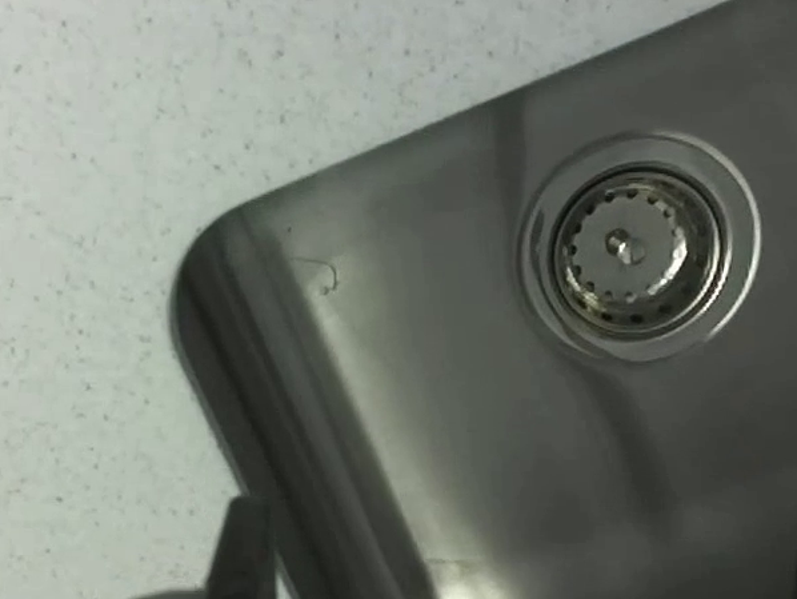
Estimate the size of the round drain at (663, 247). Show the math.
Actual size ≈ 11.6 cm
Endpoints: (523, 247), (757, 247)
Size in pixels = 757 - 523 = 234 px
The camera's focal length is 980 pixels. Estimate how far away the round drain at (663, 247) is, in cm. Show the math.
Distance = focal length × actual size / size in pixels = 980 × 11.6 / 234 = 48.6 cm
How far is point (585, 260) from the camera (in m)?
0.502
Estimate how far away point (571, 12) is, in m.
0.309
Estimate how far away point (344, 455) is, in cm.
49.9
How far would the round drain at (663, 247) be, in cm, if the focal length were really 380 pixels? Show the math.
Distance = focal length × actual size / size in pixels = 380 × 11.6 / 234 = 18.8 cm
